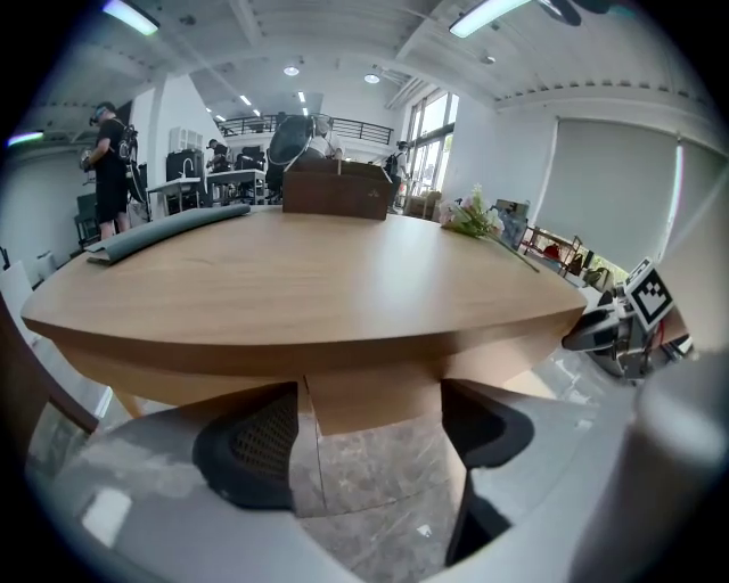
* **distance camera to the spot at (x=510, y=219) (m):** 1.674
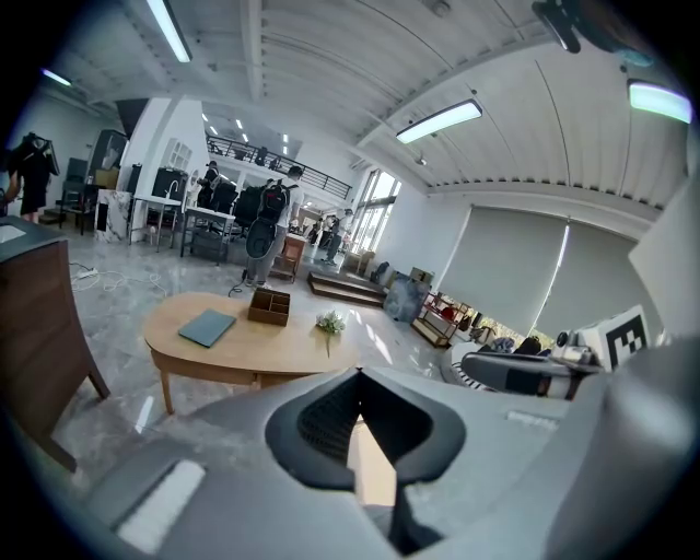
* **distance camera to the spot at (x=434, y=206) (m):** 3.205
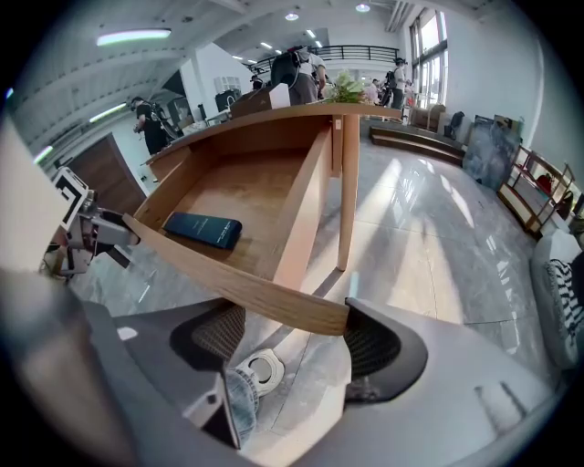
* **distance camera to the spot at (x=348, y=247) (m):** 0.388
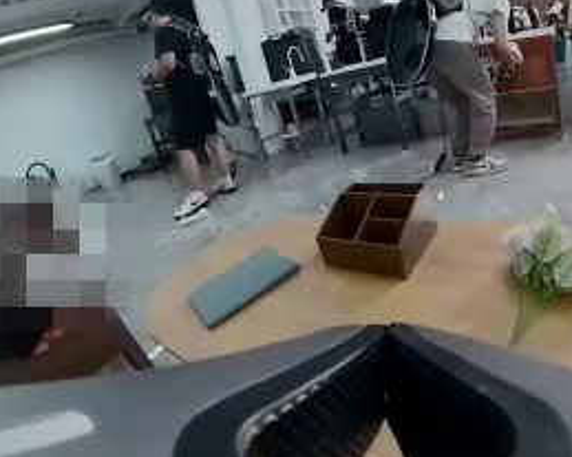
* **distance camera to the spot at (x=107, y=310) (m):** 1.084
